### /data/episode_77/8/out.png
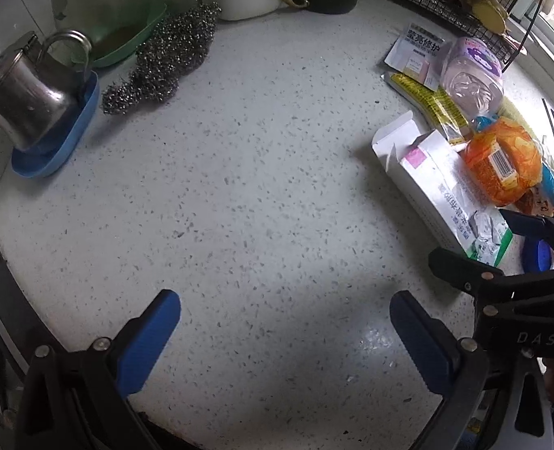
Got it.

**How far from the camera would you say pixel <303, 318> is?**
approximately 13.5 centimeters

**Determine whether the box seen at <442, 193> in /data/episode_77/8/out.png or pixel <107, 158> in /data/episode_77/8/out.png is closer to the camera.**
the box seen at <442, 193> in /data/episode_77/8/out.png

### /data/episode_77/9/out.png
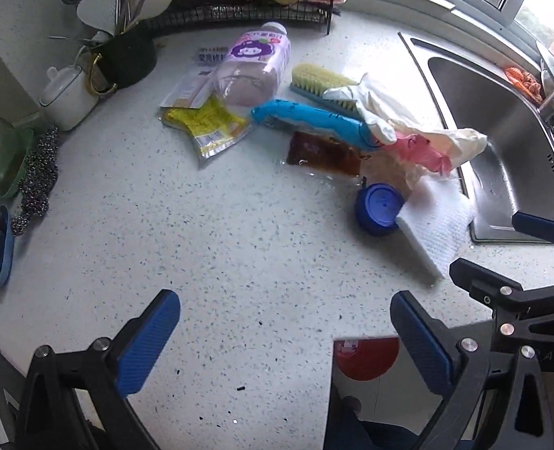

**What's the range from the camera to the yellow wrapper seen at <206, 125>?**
approximately 22.7 centimeters

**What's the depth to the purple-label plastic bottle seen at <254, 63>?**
approximately 19.7 centimeters

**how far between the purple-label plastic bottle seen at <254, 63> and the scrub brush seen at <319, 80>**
approximately 7.1 centimeters

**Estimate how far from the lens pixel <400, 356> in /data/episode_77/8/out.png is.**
approximately 12.9 centimeters

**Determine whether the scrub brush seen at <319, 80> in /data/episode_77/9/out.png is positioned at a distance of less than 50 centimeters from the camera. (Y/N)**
Y

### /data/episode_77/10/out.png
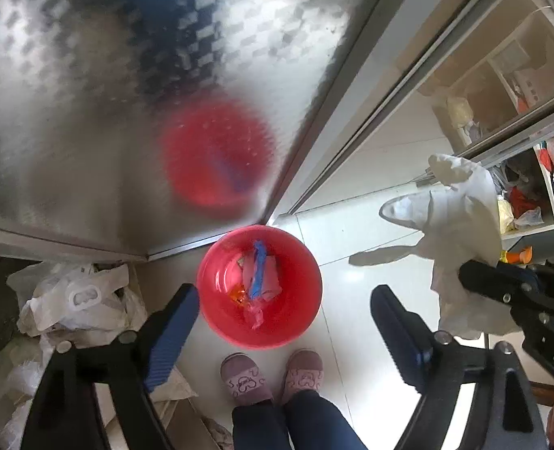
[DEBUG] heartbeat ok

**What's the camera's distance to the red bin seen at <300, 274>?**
approximately 46.8 centimeters

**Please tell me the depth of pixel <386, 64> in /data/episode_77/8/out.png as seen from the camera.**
approximately 18.4 centimeters

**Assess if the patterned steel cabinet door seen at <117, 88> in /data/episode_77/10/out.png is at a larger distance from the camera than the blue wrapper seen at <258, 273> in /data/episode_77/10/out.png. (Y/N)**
N

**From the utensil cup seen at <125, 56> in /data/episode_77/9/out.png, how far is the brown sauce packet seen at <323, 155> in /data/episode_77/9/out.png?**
approximately 28.0 centimeters

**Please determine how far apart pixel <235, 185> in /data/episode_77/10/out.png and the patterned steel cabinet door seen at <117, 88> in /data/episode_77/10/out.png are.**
approximately 19.4 centimeters

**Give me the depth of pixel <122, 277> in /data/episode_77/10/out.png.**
approximately 43.9 centimeters

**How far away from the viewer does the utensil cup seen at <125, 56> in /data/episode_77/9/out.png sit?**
approximately 21.5 centimeters

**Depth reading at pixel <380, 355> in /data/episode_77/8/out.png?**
approximately 12.9 centimeters

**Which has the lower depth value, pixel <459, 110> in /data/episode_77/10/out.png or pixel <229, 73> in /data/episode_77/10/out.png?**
pixel <229, 73> in /data/episode_77/10/out.png

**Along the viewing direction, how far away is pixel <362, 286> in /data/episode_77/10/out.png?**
approximately 64.8 centimeters

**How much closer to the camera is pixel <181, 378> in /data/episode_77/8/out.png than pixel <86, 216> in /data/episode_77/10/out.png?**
6.6 centimeters

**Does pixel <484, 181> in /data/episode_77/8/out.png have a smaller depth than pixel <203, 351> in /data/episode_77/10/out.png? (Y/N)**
Y

